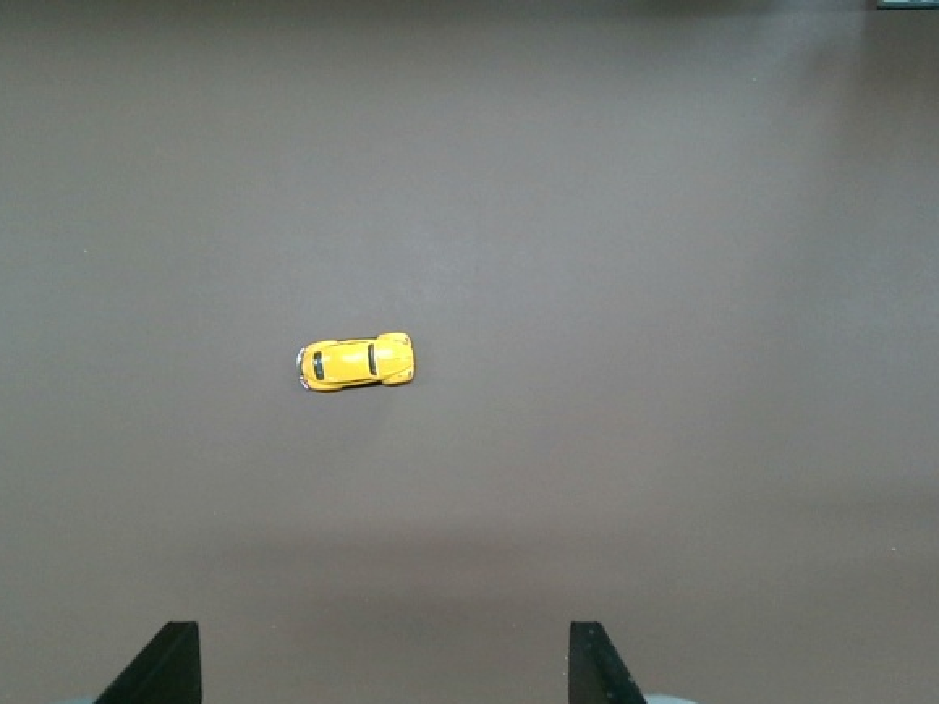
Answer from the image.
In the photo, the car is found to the left of the gripper.
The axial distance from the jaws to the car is 433 millimeters.
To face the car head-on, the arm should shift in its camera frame up.
